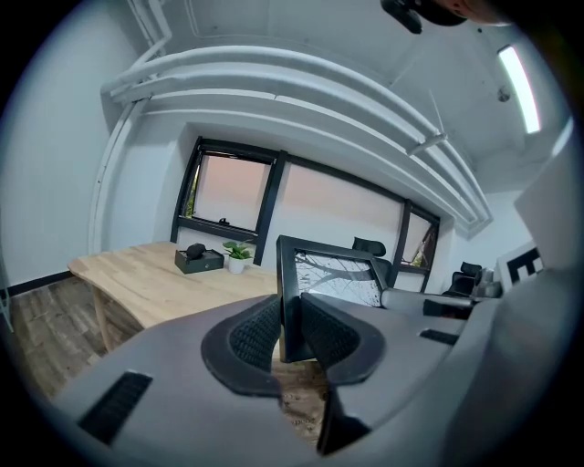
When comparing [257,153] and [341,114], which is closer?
[341,114]

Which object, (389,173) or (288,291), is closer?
(288,291)

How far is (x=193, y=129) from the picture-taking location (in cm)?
97.5

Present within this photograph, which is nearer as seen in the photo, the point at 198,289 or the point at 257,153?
the point at 198,289

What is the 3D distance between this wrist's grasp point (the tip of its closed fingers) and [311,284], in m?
0.019

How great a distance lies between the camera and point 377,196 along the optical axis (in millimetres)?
1486

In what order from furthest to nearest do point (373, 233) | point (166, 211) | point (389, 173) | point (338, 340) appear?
point (373, 233) > point (389, 173) > point (166, 211) > point (338, 340)

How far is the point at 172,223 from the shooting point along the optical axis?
1.097 metres

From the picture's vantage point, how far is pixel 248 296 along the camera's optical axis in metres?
0.546

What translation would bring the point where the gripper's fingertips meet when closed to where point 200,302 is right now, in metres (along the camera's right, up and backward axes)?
(-0.329, -0.205, -0.296)

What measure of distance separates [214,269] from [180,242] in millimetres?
879

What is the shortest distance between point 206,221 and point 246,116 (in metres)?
1.062

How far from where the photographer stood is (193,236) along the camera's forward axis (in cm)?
122.9

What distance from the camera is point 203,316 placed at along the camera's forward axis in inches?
2.59

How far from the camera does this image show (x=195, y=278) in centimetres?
54.8

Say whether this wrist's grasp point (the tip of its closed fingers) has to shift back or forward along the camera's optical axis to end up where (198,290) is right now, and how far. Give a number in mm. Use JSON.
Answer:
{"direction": "forward", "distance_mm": 361}

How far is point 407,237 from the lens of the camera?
163.1 centimetres

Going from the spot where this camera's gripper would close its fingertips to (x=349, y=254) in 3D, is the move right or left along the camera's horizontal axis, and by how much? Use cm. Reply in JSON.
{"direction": "right", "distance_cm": 6.1}

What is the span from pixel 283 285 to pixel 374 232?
172.3 cm

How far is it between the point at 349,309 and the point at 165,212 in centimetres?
147.5

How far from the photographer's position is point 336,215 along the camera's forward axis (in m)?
1.421

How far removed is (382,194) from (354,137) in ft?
2.700

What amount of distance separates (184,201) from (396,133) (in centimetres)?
198.8

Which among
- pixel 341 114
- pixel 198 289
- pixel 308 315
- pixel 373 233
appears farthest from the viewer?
pixel 373 233

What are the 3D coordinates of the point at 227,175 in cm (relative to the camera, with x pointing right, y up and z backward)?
(-64.9, 56.6, -129.9)

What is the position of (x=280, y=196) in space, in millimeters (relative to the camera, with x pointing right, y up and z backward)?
(-97, 331, -1329)

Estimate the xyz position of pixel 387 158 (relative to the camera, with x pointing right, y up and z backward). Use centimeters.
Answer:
(95.5, 71.0, -110.1)
